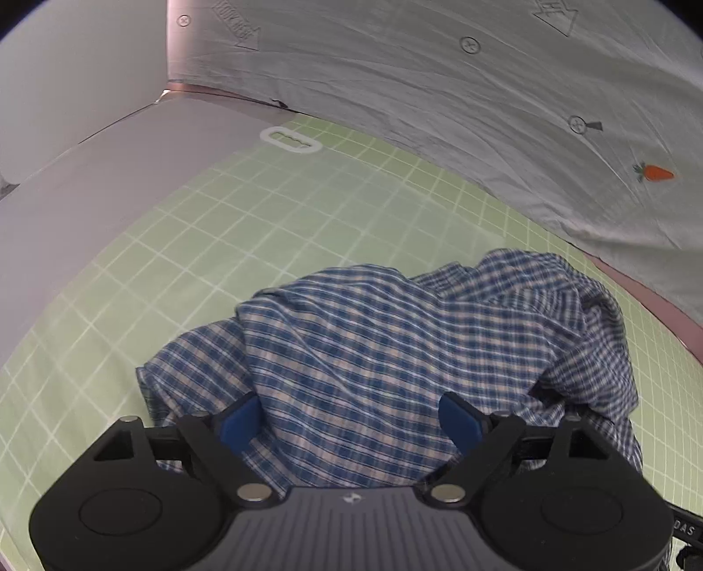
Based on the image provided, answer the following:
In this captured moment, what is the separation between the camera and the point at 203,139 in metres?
0.389

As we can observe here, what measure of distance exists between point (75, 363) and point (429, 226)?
1.259 feet

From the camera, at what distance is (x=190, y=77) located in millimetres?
477

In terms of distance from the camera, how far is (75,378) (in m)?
0.188

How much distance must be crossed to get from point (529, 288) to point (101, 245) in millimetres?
400

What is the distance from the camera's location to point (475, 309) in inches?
8.91

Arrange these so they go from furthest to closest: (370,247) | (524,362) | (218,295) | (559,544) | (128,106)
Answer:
1. (128,106)
2. (370,247)
3. (218,295)
4. (524,362)
5. (559,544)

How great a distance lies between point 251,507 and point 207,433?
35mm

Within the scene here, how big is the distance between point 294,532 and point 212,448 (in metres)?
0.037

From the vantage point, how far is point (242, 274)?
27.4 cm

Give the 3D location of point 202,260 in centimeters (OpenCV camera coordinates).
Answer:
(-13.4, -5.4, 27.4)

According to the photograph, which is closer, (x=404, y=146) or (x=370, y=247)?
(x=370, y=247)

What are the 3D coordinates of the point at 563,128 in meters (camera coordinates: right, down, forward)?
(0.303, -0.273, 0.335)

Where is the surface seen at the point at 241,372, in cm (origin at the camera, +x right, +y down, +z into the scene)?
(-6.4, 3.1, 18.6)

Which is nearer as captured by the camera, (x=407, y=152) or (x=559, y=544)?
(x=559, y=544)

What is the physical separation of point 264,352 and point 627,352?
364 millimetres

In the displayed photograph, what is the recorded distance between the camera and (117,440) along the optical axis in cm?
7.3

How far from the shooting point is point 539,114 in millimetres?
343

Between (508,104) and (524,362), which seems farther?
(508,104)

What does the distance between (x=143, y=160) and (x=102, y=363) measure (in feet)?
0.996

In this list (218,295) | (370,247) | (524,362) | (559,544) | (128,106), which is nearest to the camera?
(559,544)

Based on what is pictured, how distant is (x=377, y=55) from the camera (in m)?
0.387

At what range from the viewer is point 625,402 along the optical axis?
0.765 feet
